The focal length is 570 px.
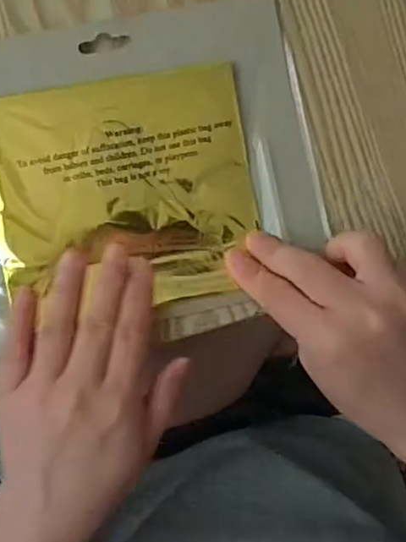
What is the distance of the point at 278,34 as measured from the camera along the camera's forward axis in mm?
311

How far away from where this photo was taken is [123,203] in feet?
0.990

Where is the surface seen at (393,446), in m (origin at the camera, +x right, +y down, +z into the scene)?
(0.097, 0.089, 0.294)

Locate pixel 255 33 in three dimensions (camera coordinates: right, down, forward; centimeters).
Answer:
(2.8, -13.1, 31.0)

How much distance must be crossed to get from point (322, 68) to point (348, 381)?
172mm

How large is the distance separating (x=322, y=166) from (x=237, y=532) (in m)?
0.216

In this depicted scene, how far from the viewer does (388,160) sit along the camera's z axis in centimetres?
32.1

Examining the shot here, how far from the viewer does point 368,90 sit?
0.319 m

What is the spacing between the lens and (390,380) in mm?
273

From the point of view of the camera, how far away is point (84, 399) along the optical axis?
27.6 centimetres

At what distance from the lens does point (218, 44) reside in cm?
30.9

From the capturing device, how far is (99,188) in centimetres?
29.9

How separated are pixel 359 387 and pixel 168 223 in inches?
5.01

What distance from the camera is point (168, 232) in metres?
0.306

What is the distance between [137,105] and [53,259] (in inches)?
3.68

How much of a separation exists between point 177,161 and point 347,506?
0.245m

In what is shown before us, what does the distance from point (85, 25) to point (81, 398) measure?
198 millimetres

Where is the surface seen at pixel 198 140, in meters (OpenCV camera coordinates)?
(-0.003, -0.070, 0.305)
